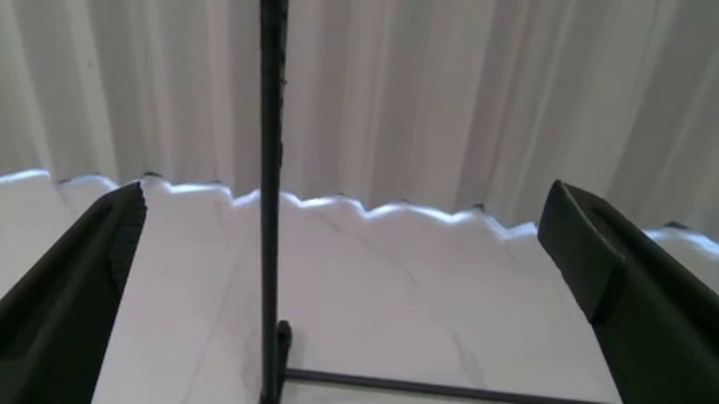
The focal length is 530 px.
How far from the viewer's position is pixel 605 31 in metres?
1.221

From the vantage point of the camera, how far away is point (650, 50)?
1256mm

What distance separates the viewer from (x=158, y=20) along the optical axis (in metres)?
1.234

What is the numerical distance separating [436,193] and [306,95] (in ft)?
1.494

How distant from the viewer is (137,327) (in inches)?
41.15

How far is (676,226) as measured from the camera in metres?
1.555

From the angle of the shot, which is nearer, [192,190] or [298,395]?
[298,395]

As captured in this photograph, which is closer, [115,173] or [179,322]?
[179,322]

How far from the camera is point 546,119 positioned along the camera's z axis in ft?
4.421

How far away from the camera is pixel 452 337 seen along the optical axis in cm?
114.8

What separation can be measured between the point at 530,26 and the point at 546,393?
0.795m

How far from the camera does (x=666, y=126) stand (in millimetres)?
1377

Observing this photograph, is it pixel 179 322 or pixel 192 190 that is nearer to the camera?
pixel 179 322

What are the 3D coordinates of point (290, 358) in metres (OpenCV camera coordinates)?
(-0.140, 0.315, 1.041)

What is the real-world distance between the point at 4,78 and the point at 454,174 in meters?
1.224

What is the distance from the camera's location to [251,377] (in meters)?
0.984

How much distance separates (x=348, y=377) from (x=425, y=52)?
0.761m

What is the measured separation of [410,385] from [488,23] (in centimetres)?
80.1

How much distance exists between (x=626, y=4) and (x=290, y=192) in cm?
91.3

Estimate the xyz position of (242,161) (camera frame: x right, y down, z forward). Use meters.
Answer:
(-0.322, -0.109, 1.413)

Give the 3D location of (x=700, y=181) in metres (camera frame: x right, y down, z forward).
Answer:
(0.865, -0.052, 1.434)
